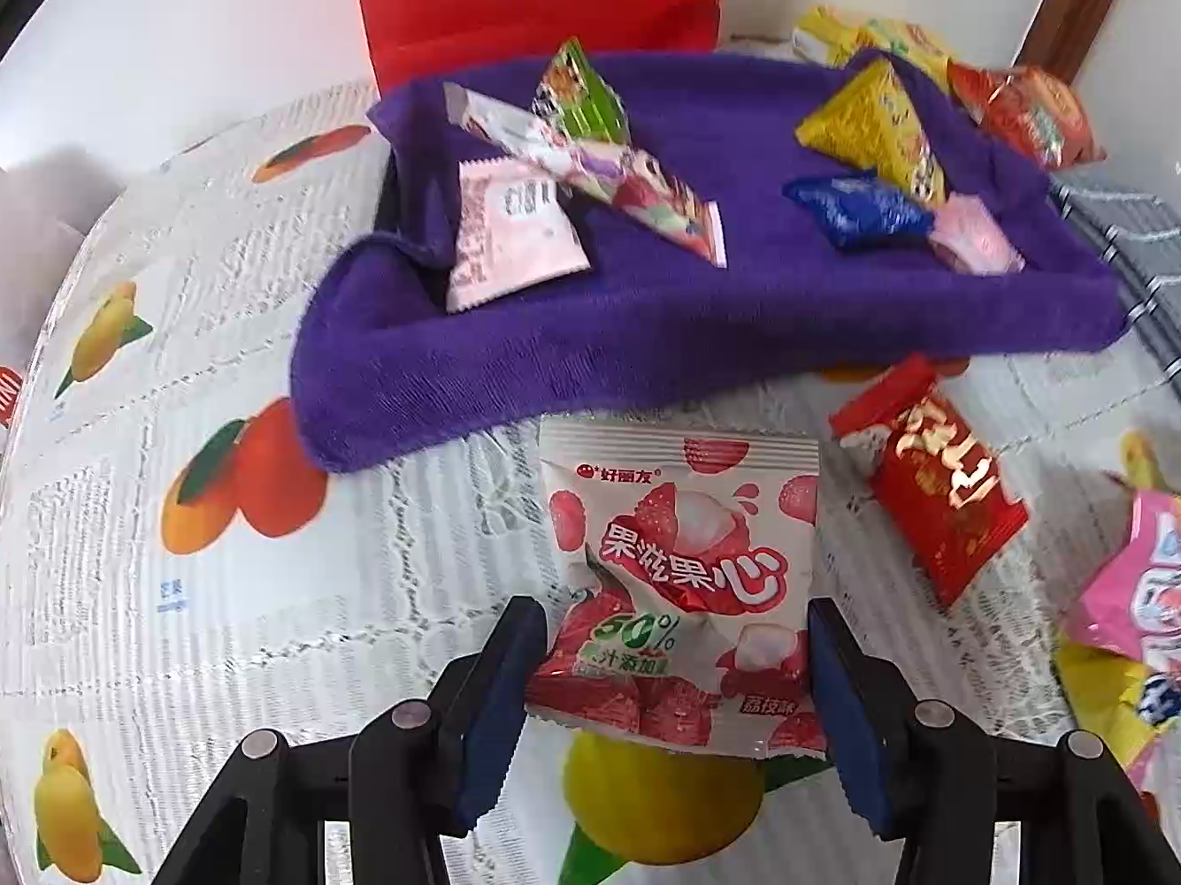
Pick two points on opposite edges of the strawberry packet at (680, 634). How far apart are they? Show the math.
Real size ≈ 6.8 cm
Edge pixels: (674, 748), (691, 431)
Size in pixels = √((691 − 674)² + (748 − 431)²) = 317 px
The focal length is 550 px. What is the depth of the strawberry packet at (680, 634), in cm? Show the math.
Depth = focal length × real size / size in pixels = 550 × 6.8 / 317 = 11.8 cm
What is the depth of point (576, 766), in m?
0.122
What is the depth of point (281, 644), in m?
0.124
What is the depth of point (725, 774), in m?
0.125
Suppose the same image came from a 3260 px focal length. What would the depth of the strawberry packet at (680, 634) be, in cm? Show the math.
Depth = focal length × real size / size in pixels = 3260 × 6.8 / 317 = 69.9 cm
